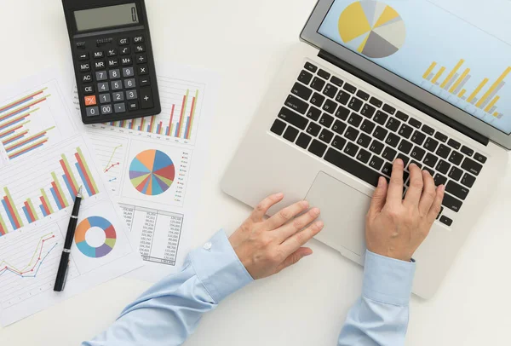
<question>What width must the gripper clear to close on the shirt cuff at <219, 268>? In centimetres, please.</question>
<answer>Approx. 7.4 centimetres.</answer>
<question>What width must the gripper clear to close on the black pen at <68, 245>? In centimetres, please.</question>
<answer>Approx. 0.9 centimetres.</answer>
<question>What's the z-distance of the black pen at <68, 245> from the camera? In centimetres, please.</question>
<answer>Approx. 83.3 centimetres.</answer>
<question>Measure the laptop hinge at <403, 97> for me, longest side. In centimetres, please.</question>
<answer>Approx. 25.3 centimetres.</answer>
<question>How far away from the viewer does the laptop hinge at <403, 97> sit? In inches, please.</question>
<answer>Approx. 32.3 inches.</answer>
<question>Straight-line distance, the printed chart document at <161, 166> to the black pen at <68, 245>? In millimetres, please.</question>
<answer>Approx. 163 millimetres.</answer>
